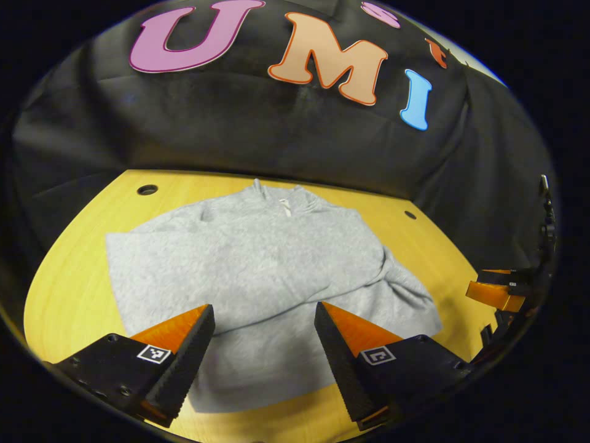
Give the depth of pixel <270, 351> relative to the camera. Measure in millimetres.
Maybe 163 mm.

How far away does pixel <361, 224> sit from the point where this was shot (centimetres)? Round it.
42 cm, roughly.

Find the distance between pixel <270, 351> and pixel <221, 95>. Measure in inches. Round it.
Roughly 21 in.

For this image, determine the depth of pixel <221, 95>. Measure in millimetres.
It's roughly 339 mm from the lens.

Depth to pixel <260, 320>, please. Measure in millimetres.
I'd estimate 187 mm.

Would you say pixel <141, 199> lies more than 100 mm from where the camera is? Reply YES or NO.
YES

